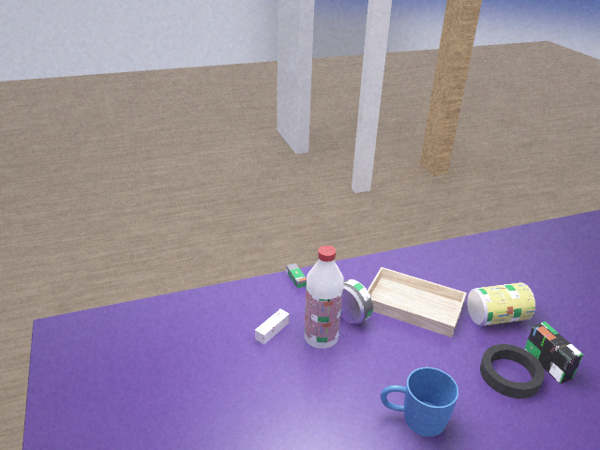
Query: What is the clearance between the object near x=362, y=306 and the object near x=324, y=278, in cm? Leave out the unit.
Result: 3
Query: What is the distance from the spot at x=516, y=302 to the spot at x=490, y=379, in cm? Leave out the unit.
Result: 18
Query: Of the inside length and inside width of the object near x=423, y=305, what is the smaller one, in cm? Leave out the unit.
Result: 10
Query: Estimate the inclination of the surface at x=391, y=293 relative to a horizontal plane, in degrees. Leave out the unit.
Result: 0
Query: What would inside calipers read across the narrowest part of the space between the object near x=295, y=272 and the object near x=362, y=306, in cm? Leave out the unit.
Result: 9
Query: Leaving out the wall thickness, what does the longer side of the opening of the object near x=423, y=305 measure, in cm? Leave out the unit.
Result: 18
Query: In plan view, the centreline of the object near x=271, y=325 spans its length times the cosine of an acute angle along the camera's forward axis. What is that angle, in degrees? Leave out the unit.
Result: 36
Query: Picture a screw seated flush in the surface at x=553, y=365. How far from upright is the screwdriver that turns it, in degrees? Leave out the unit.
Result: 90
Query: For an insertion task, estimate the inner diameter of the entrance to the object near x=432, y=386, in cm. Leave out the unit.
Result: 8
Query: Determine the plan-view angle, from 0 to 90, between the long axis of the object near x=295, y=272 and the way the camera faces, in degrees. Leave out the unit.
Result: 24
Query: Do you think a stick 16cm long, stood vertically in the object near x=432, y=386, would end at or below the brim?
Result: no
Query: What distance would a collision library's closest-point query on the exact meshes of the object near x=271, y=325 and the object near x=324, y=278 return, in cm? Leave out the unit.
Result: 4
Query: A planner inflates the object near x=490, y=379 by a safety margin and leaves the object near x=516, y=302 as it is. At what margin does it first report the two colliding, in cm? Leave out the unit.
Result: 5
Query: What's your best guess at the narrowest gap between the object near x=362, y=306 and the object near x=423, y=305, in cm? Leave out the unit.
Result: 2
